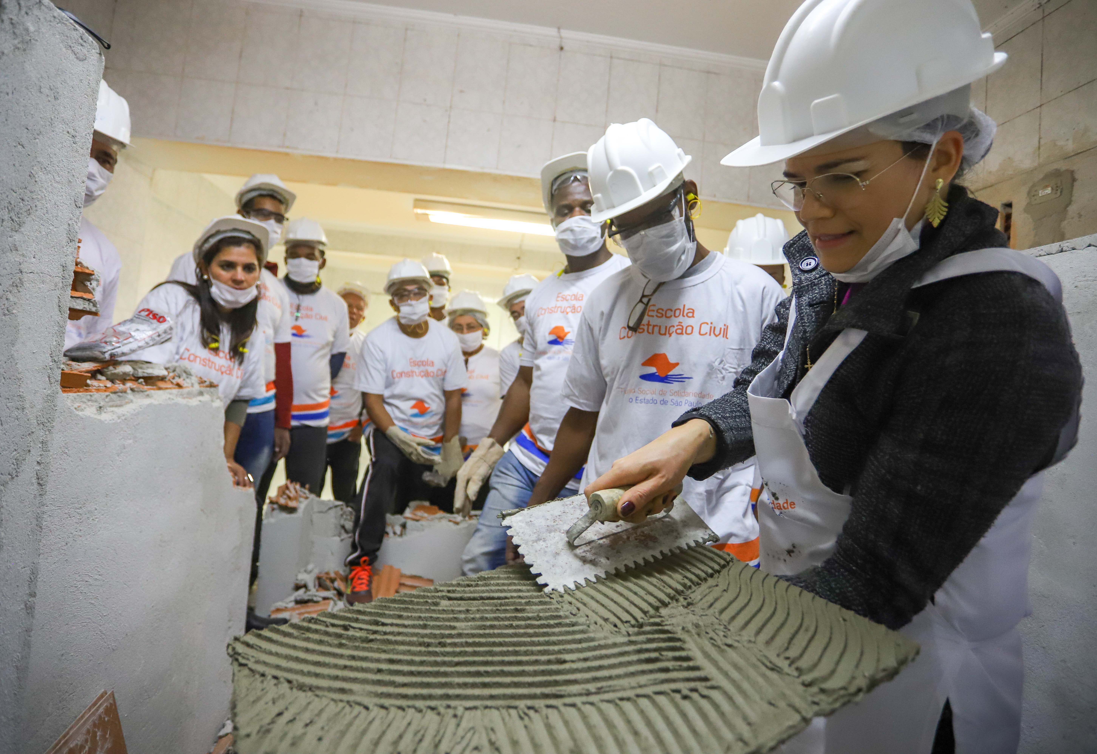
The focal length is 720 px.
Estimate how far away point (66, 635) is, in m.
1.033
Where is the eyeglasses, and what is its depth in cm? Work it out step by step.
Position in the image: (827, 189)
Edges: (773, 195), (913, 152)
Apparent span = √((913 - 773)² + (195 - 152)²) = 146 px
Physical span ≈ 15.3 cm
Distance = focal length · physical span / apparent span = 720 · 15.3 / 146 = 75.5 cm
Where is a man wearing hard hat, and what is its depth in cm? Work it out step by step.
Position in the image: (658, 329)
Edges: (645, 118), (724, 549)
Apparent span = √((724 - 645)² + (549 - 118)²) = 438 px
Physical span ≈ 82.8 cm
Distance = focal length · physical span / apparent span = 720 · 82.8 / 438 = 136.1 cm
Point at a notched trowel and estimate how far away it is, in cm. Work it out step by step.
Position in the image: (598, 537)
Edges: (515, 541), (710, 530)
Apparent span = √((710 - 515)² + (541 - 530)²) = 195 px
Physical span ≈ 23.4 cm
Distance = focal length · physical span / apparent span = 720 · 23.4 / 195 = 86.4 cm
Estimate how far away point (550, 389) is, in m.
1.909
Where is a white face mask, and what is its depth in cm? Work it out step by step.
Position in the image: (889, 242)
Edges: (860, 282), (936, 143)
Apparent span = √((936 - 860)² + (282 - 143)²) = 158 px
Physical span ≈ 16.3 cm
Distance = focal length · physical span / apparent span = 720 · 16.3 / 158 = 74.3 cm
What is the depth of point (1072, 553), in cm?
100.7
